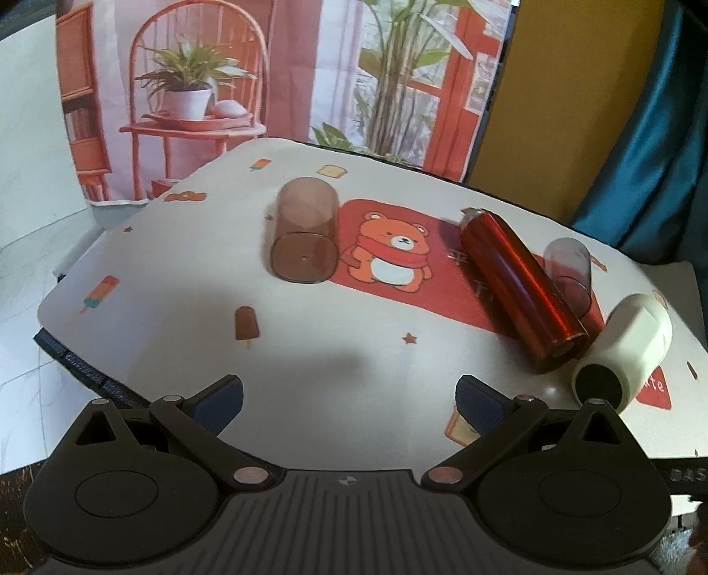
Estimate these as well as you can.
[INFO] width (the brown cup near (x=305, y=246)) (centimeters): 5.6
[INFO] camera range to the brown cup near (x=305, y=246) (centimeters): 28.3
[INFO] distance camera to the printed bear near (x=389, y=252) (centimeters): 36.6
